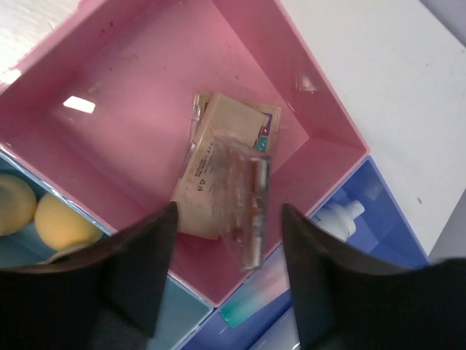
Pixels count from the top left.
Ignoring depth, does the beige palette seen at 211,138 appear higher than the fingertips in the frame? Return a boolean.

True

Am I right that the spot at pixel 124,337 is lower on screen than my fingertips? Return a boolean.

True

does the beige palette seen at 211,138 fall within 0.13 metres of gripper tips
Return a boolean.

True

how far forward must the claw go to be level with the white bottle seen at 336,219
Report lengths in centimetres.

Approx. 4.8 centimetres

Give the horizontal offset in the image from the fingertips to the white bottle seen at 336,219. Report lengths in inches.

Right: 3.5 inches

